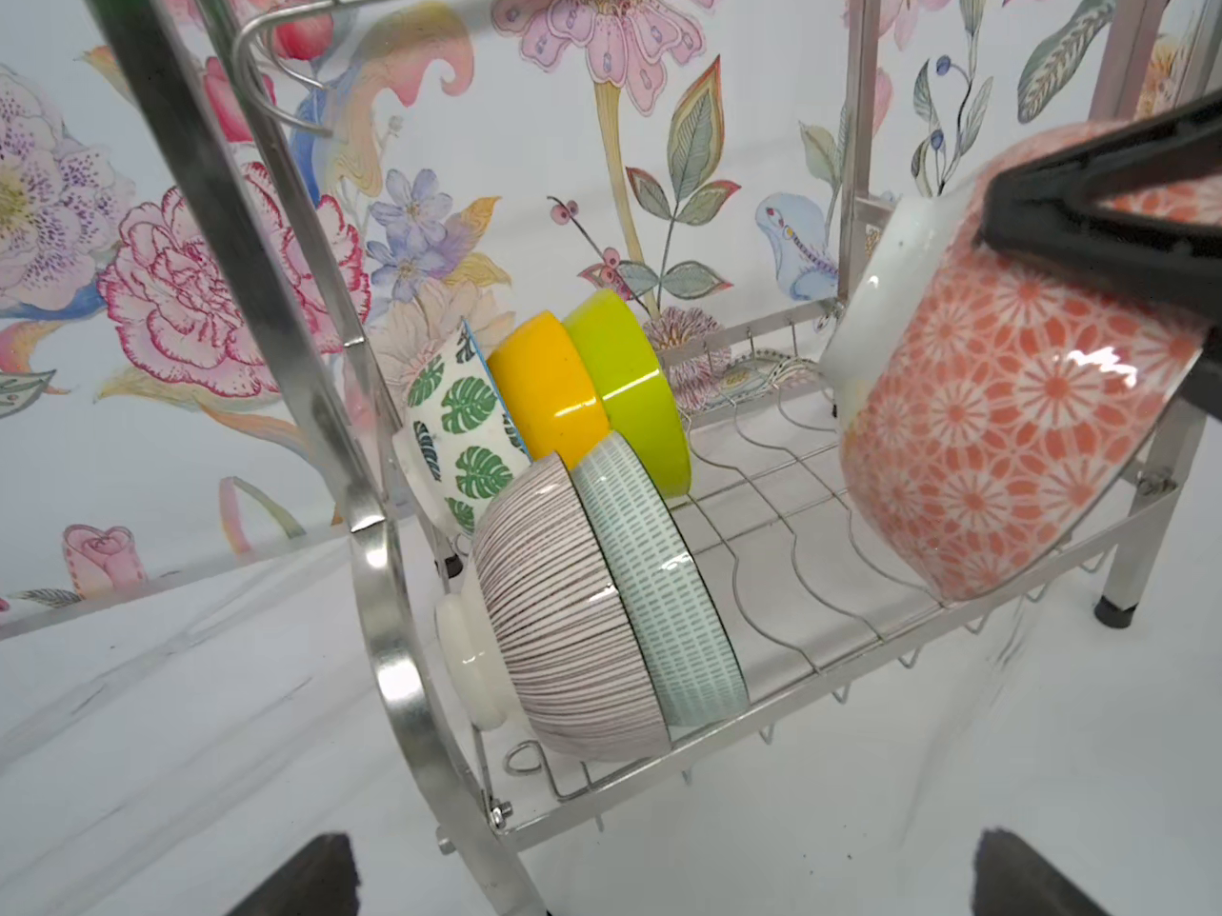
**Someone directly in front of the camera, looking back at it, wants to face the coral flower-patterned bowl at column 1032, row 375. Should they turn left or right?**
Left.

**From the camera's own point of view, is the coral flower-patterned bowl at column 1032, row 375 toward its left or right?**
Right.

